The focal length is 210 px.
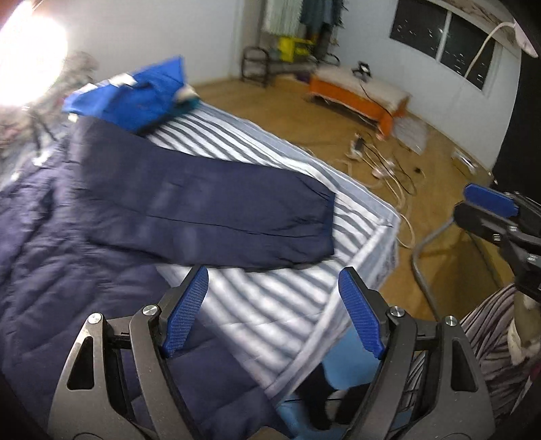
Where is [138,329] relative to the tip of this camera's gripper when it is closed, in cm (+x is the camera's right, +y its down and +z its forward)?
(-5.0, 0.8, -7.3)

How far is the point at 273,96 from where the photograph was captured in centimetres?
153.8

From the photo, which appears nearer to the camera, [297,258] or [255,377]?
[255,377]

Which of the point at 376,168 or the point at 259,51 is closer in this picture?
the point at 376,168

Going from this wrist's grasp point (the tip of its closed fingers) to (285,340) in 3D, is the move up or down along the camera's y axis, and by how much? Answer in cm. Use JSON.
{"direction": "down", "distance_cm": 10.2}

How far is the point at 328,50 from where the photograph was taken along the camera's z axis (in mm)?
2317

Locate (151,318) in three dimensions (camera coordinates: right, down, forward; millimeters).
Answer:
(-48, 41, 65)

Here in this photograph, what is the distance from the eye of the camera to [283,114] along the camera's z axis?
1.319 m

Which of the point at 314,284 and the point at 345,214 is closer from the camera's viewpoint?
the point at 314,284

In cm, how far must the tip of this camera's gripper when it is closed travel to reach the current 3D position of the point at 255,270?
12.9

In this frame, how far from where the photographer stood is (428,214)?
784 millimetres

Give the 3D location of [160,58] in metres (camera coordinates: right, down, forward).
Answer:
(-0.959, -1.353, 1.208)

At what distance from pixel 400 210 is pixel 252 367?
2.855 feet

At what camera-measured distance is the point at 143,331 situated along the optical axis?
0.187ft

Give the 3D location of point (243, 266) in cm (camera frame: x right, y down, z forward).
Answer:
(-3.4, 6.2, 24.8)

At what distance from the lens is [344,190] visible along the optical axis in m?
0.345

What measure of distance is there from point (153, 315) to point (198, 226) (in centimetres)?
20.3

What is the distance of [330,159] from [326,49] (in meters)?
1.984

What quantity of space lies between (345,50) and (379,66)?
23.02 inches

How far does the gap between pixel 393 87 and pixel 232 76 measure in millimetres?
1721

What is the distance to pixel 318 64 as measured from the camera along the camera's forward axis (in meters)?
2.314

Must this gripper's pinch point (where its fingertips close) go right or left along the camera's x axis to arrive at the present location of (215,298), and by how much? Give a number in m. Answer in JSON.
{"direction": "left", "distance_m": 0.066}

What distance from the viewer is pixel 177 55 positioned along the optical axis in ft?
4.306

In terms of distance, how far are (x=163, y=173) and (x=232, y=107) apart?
4.192 ft

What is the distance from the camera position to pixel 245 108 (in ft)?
4.412

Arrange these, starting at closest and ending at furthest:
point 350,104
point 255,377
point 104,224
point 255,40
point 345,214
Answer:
point 255,377, point 104,224, point 345,214, point 350,104, point 255,40

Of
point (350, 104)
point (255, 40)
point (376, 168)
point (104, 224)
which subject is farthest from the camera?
point (255, 40)
